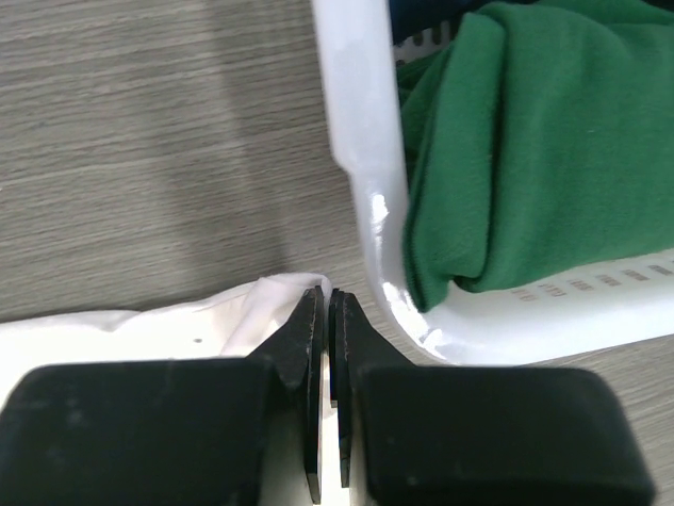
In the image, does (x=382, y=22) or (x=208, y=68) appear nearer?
(x=382, y=22)

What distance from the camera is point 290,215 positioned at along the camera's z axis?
0.669 feet

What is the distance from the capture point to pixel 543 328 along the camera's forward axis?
119 mm

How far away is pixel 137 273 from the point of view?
196mm

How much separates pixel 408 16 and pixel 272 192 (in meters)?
0.101

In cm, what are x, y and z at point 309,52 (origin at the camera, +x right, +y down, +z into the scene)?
(-1.3, -9.2, 19.1)

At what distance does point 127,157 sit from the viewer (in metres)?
0.185

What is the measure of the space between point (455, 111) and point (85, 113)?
160mm

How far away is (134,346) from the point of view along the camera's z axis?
195mm

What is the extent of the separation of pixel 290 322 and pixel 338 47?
68mm

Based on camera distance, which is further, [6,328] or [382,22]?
[6,328]

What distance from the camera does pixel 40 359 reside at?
0.188 m

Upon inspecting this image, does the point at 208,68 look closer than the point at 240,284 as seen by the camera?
Yes

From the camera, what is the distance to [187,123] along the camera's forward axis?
0.187 m

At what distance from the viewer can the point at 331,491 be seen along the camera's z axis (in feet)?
0.778

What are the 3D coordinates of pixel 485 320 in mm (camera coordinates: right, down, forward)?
(42, 19, 118)

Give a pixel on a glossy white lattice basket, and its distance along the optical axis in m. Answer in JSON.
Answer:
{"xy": [355, 158], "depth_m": 0.100}

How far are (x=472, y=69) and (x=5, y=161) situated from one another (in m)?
0.190

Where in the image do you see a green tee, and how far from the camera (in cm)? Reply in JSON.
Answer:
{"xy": [509, 136], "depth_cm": 10.9}
